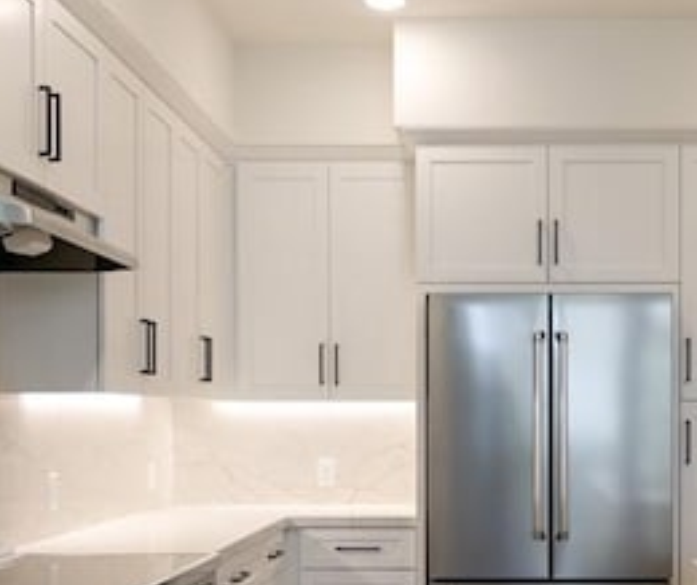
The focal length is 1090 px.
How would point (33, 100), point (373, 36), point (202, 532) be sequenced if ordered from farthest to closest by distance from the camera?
point (373, 36)
point (202, 532)
point (33, 100)

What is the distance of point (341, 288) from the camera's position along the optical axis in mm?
4601

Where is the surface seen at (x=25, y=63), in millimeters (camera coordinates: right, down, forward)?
(-746, -523, 2757)

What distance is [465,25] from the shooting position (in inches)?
171

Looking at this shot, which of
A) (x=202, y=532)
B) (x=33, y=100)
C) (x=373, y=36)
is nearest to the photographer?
(x=33, y=100)

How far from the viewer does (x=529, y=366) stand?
401 centimetres

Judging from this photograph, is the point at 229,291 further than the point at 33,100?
Yes

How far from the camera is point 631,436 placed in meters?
3.94

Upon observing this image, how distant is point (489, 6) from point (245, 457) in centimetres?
211

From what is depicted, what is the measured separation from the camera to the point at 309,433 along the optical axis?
4.79 m

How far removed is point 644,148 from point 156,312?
1.97 meters

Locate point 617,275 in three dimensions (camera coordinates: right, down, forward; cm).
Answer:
(105, -7, 418)

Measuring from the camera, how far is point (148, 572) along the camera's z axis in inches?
105

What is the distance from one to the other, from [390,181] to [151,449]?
1.47 m

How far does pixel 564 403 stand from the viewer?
3.99 metres

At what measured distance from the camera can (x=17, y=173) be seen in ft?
8.72

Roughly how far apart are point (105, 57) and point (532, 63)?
1691mm

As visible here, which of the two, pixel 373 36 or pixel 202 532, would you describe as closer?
pixel 202 532

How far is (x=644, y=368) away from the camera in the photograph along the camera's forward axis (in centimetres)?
397

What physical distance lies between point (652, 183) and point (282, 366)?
65.5 inches

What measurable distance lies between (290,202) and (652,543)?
203 cm

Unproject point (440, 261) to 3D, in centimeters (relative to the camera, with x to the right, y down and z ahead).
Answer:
(36, -11, 423)
